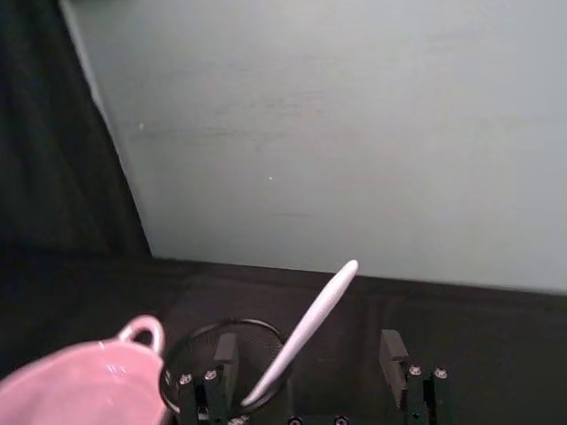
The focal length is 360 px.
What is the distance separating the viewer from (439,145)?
2.211ft

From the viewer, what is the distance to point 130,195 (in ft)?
3.152

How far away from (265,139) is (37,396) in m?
0.601

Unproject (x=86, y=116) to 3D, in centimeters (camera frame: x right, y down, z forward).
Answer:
(-47.6, -23.1, 85.3)

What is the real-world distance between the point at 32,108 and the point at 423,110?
2.757 ft

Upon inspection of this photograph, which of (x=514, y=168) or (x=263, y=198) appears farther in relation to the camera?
(x=263, y=198)

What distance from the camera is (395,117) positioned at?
679mm

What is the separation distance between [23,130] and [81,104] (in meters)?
0.137

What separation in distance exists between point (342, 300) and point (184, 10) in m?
0.655

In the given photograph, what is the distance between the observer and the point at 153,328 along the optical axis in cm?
33.0

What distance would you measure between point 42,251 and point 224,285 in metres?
0.441

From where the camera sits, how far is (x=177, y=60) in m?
0.776

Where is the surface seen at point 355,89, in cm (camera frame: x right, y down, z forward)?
(13.8, -23.6, 68.1)

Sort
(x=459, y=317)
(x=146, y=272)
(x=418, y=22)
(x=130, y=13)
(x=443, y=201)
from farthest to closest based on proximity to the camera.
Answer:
(x=130, y=13), (x=443, y=201), (x=418, y=22), (x=146, y=272), (x=459, y=317)

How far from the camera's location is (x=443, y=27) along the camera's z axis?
0.593 m

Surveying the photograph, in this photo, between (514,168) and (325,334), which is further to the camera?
(514,168)

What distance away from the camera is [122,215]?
0.950 m

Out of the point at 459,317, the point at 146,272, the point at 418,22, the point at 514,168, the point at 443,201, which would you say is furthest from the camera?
the point at 443,201

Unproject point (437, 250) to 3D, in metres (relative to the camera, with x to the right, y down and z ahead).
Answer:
(0.332, 0.082, 0.764)

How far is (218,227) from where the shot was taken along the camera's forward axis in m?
0.933

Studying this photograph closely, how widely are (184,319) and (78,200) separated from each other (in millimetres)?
632

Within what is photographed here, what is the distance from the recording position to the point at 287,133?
76.2cm

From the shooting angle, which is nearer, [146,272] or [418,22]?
[146,272]
